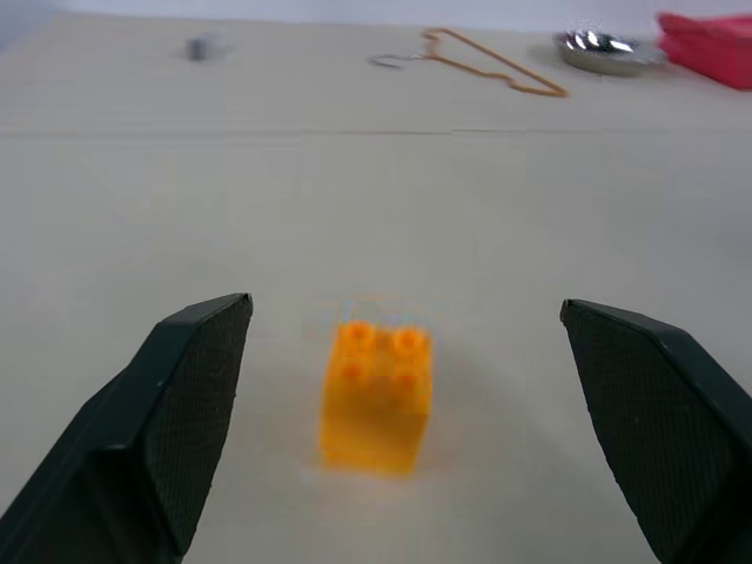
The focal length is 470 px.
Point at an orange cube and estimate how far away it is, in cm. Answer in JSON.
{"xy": [380, 375], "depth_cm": 14.0}
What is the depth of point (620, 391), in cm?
7.9
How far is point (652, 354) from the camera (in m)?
0.07
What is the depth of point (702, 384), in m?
0.06
